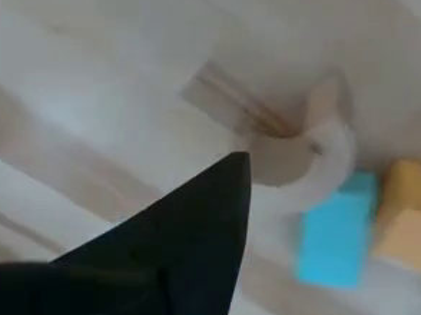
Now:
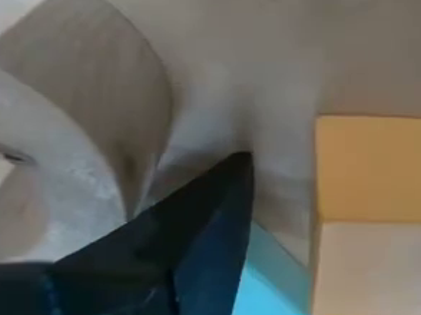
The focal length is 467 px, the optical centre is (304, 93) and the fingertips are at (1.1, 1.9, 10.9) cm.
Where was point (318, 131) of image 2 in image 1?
[400, 166]
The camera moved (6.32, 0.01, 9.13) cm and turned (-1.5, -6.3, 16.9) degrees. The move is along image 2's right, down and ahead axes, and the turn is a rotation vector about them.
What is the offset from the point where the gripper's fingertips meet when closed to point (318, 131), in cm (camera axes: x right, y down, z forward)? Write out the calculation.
Match in image 1: (400, 166)
Lens distortion: small
Without the rotation = (400, 166) rotated by (1.5, 6.3, -16.9) degrees = (470, 116)
Shift in x = 470 - 318 = 152 px
Pixels from centre = 470 - 304 = 166 px
Depth = (focal length * move right - pixels from centre * move ahead) / shift = (467 * 6.32 - 166 * 9.13) / 152 = (2951.44 - 1515.58) / 152 = 1435.86 / 152 = 9.4 cm
Right of the camera = (x - centre x) * depth / focal length = (318 - 304) * 9.4 / 467 = 0.3 cm
Down from the camera = (y - centre y) * depth / focal length = (131 - 93) * 9.4 / 467 = 0.8 cm
From the fingertips = (right, down, depth) - fingertips = (0.3, 0.8, 9.4) - (1.1, 1.9, 10.9) = (-0.8, -1.1, -1.5) cm
If I closed now, would that point be between the fingertips? maybe
